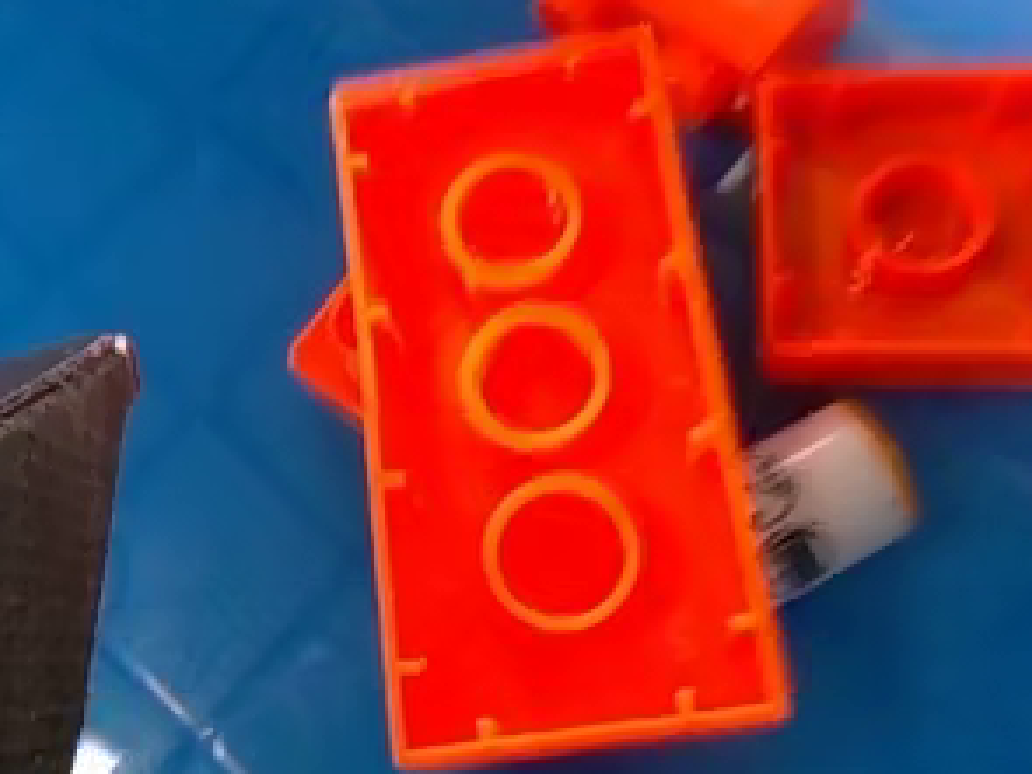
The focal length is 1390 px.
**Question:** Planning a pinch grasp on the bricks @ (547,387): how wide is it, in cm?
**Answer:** ~3.3 cm

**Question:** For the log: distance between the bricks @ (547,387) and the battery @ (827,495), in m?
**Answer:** ~0.030 m

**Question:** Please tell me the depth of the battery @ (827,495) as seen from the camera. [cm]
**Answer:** ~13.3 cm

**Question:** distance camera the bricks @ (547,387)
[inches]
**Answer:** ~5.1 in

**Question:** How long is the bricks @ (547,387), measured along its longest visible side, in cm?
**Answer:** ~6.4 cm

